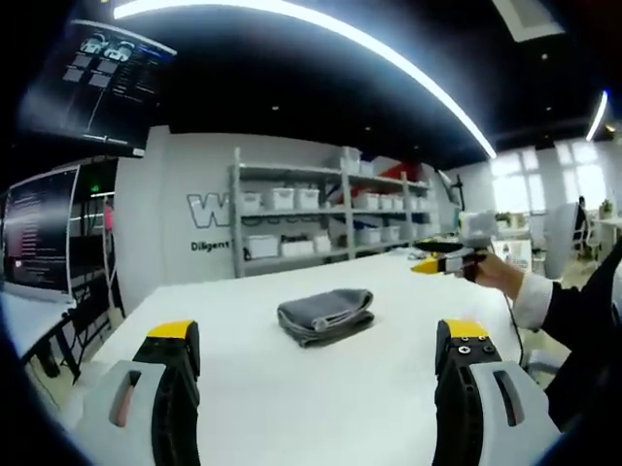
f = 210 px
1. I need to know: is point (341, 265) over 2 m from the camera?
no
2. what's the real distance point (293, 203) to point (238, 211)
[meters]
0.65 m
3. Do you think point (479, 307) or point (363, 282) is closer to the camera?
point (479, 307)
4. How far is point (293, 203) from where the picture was taken? [meters]
2.46 m
